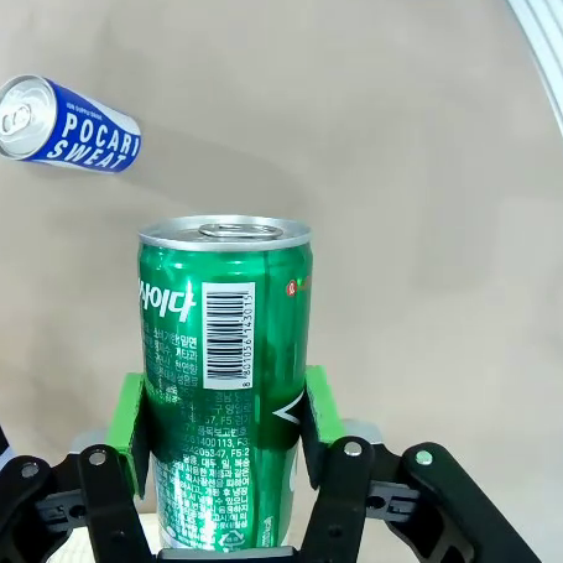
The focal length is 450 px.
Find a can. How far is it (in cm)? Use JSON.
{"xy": [223, 279], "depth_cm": 11.0}
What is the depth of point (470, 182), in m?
0.30
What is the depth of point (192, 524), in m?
0.13
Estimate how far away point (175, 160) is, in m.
0.35
